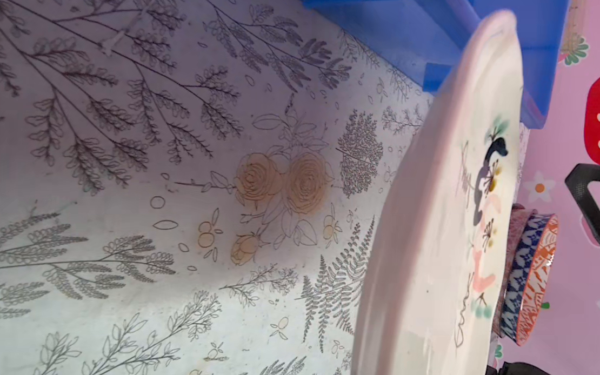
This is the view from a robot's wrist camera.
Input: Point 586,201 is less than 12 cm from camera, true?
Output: No
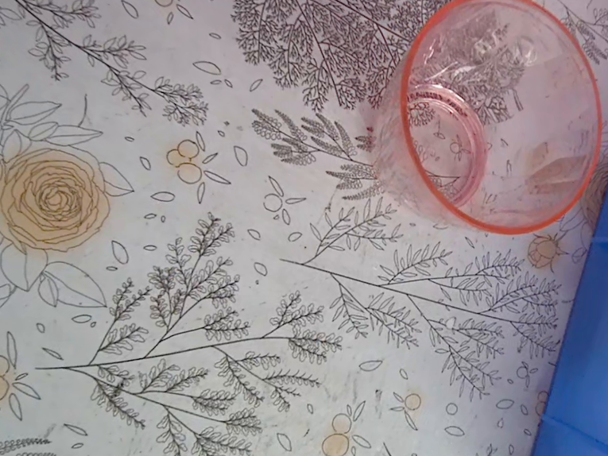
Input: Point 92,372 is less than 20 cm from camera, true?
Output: No
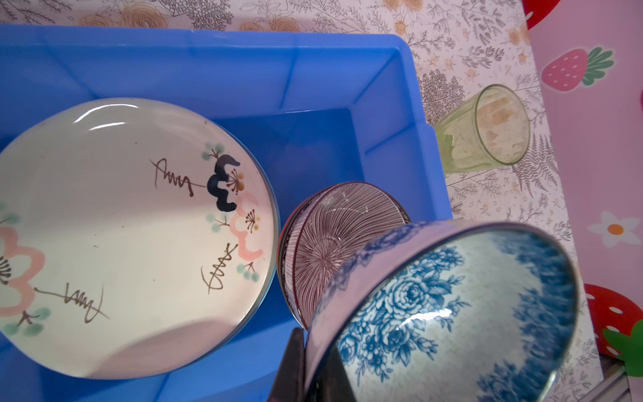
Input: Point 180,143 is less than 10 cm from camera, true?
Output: No
